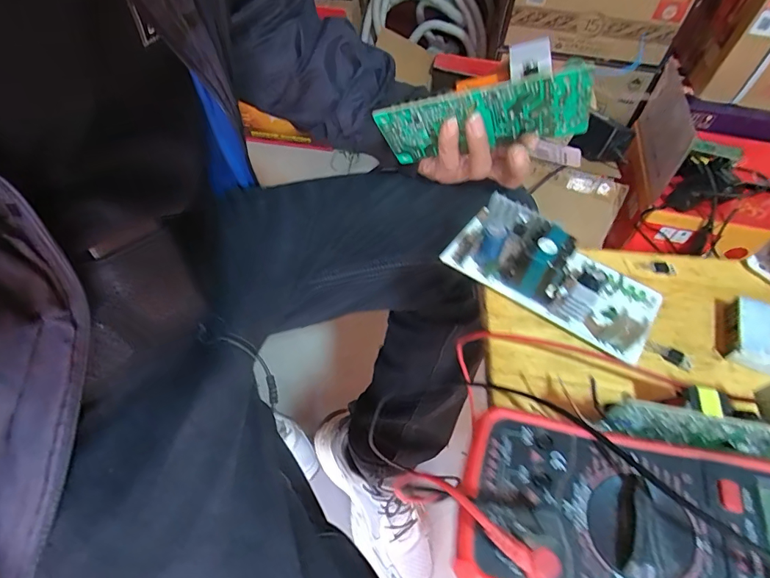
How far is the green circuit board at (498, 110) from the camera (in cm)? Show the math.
Endpoints: (387, 143), (593, 94)
Real span ≈ 17.4 cm
Span in pixels = √((593 − 387)² + (143 − 94)²) = 212 px
Focal length ≈ 430 px
Distance from the camera = focal length × real span / span in pixels = 430 × 17.4 / 212 = 35.3 cm
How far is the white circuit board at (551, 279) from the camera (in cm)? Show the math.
Endpoints: (465, 225), (650, 329)
Real span ≈ 15.1 cm
Span in pixels = √((650 − 465)² + (329 − 225)²) = 212 px
Distance from the camera = focal length × real span / span in pixels = 430 × 15.1 / 212 = 30.6 cm
